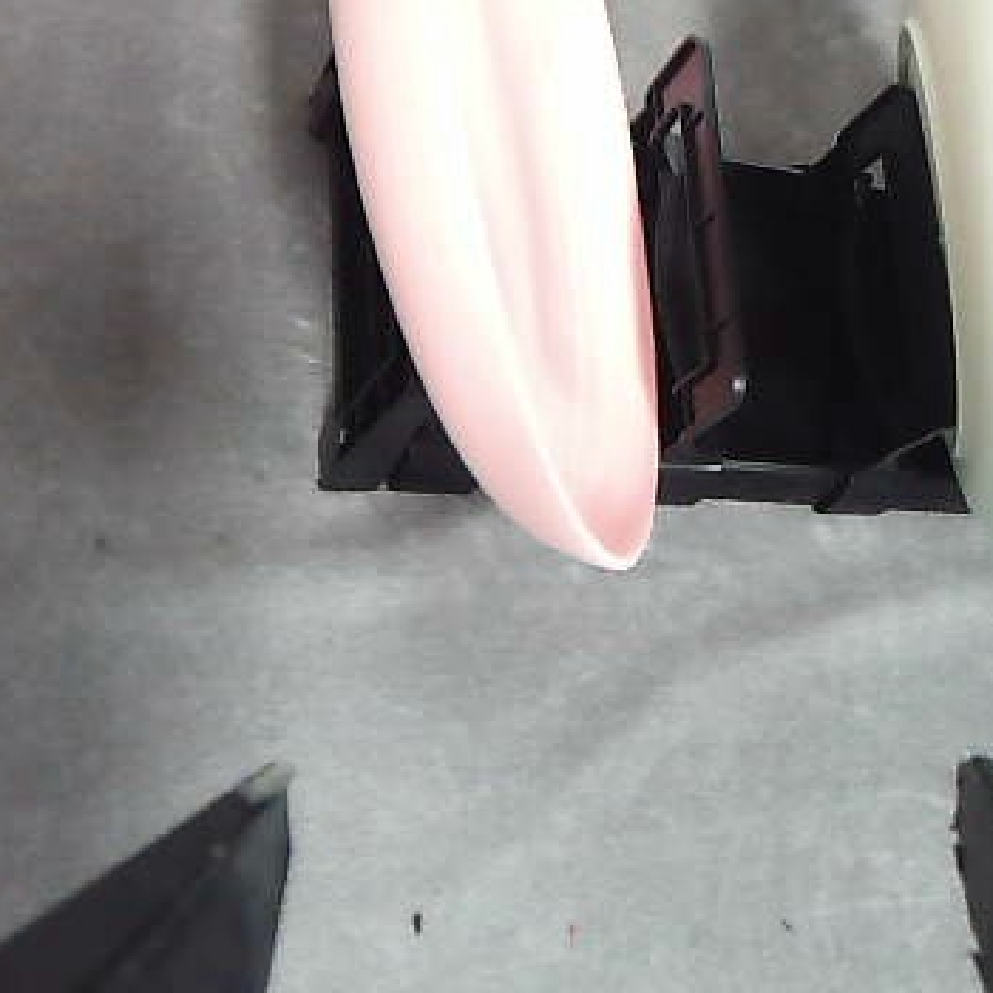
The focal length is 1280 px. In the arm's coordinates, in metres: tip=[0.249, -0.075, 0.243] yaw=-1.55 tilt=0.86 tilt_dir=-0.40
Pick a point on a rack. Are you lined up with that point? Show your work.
Rack: pixel (775, 353)
Where the gripper would land if lowered vertically: (237, 953)
Offset right in the image ≈ 0.142 m
Offset up in the image ≈ 0.181 m
Image right, in the arm's axes = (cos(yaw), sin(yaw)) = (cos(-1.55), sin(-1.55)) = (0.021, -1.000)
Image up, in the arm's axes = (-sin(yaw), cos(yaw)) = (1.000, 0.021)
Move = offset right × image right + offset up × image up = 0.142 × (0.021, -1.000) + 0.181 × (1.000, 0.021) = (0.184, -0.138) m
New position = tip + move = (0.249, -0.075) + (0.184, -0.138) = (0.433, -0.213) m
Distance to move = √(0.184² + (-0.138)²) = 0.230 m
Lined up (within 0.02 m)? 0.230 ≥ 0.02, so no
